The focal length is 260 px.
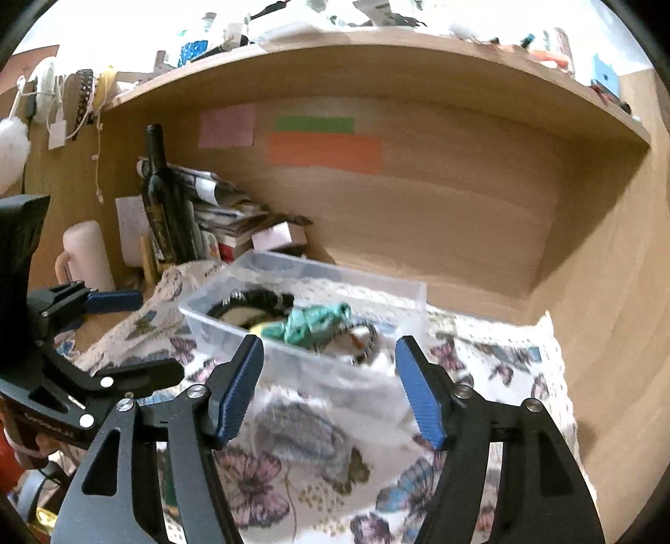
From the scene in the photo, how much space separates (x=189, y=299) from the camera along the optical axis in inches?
10.35

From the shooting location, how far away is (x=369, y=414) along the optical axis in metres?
0.23

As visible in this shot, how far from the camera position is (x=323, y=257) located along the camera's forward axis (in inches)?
19.07

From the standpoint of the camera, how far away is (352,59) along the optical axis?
0.583 ft

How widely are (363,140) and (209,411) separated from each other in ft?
1.34

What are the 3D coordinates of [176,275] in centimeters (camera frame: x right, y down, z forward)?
(-25.2, -0.2, 37.6)

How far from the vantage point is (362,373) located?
0.20 meters

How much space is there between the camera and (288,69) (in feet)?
0.70

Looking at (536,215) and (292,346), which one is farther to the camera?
(536,215)

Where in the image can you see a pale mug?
(88, 255)

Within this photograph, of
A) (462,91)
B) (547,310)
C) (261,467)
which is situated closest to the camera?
(261,467)

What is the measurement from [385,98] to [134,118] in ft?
1.57

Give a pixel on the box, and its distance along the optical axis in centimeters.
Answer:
(318, 364), 20.9 centimeters

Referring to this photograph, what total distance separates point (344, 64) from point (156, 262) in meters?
0.45

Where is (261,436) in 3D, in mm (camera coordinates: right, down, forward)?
(-62, 148, 201)

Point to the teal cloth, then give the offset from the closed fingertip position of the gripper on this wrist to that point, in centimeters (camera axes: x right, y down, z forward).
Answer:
(313, 324), offset (-1.3, 0.2, 8.3)

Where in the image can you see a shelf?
[377,55]

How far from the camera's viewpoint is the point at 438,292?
1.434 feet

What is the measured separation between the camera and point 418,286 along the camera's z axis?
317mm

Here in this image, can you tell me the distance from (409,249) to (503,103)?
0.28 metres

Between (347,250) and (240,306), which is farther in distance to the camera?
(347,250)
